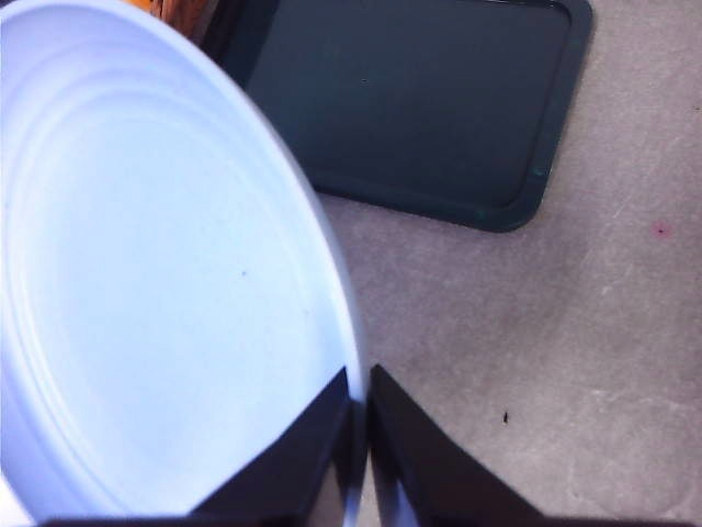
i need the depth for the spot at (599, 91)
1. 29.7cm
2. 16.8cm
3. 9.5cm
1.
Tell me: the spot at (25, 446) or the spot at (602, 377), which is nearer the camera?
1. the spot at (25, 446)
2. the spot at (602, 377)
1.
Give me the range from the camera to the spot at (115, 148).
1. 30.6cm
2. 14.4cm
2.
At what distance from the camera does the spot at (684, 283) appear?
1. 26.1cm
2. 12.8cm
1.
